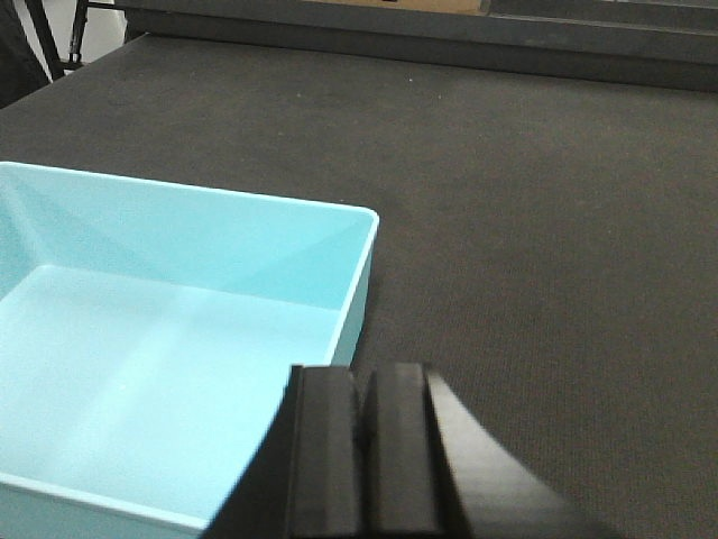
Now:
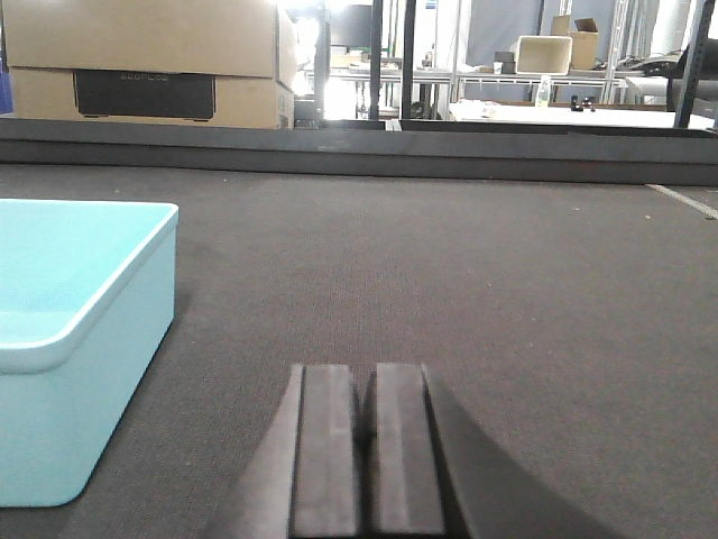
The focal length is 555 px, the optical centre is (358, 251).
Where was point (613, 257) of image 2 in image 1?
out of view
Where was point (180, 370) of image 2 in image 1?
hidden
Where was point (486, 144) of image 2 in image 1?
out of view
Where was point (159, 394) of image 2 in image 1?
hidden
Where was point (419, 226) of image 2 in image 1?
[650, 186]
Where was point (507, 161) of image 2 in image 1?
out of view
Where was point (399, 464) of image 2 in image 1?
moved
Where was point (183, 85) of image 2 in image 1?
out of view
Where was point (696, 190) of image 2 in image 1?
out of view
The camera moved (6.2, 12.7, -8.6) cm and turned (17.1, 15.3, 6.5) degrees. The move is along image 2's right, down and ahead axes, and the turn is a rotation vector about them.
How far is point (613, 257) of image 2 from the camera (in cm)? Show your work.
In image 1: out of view, so can't triangulate
Estimated depth ≈ 65.2 cm
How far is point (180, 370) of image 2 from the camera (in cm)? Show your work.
In image 1: hidden, so can't triangulate
Estimated depth ≈ 40.2 cm
